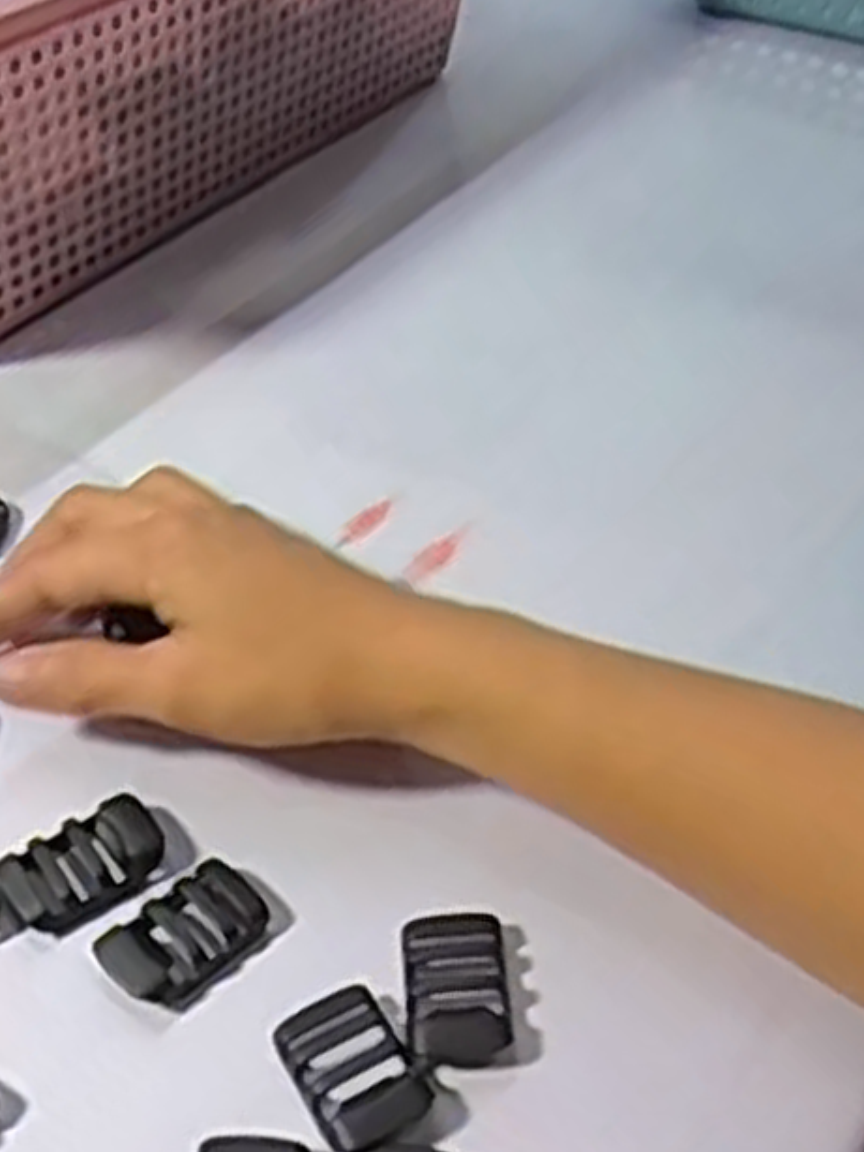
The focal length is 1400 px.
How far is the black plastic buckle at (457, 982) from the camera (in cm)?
33.7
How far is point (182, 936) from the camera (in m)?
0.337
